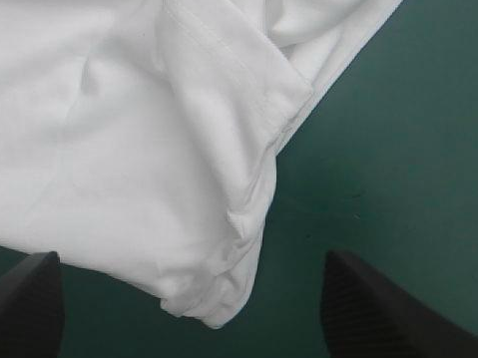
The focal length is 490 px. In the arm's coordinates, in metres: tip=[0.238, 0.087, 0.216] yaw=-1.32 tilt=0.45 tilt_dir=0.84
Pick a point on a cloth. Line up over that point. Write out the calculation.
Cloth: at (92, 101)
Spot straight below the gripper: (242, 232)
Offset right in the picture ~ -0.091 m
Offset up in the picture ~ 0.064 m
Picture right, in the arm's axes = (cos(yaw), sin(yaw)) = (cos(-1.32), sin(-1.32)) = (0.248, -0.969)
Picture up, in the arm's axes = (-sin(yaw), cos(yaw)) = (0.969, 0.248)
Move = offset right * picture right + offset up * picture up = -0.091 * (0.248, -0.969) + 0.064 * (0.969, 0.248) = (0.039, 0.104) m
New position = tip + move = (0.238, 0.087) + (0.039, 0.104) = (0.277, 0.191) m
Length of the move = sqrt(0.039**2 + 0.104**2) = 0.111 m
Already lined up (within 0.02 m)? 0.111 >= 0.02, so no
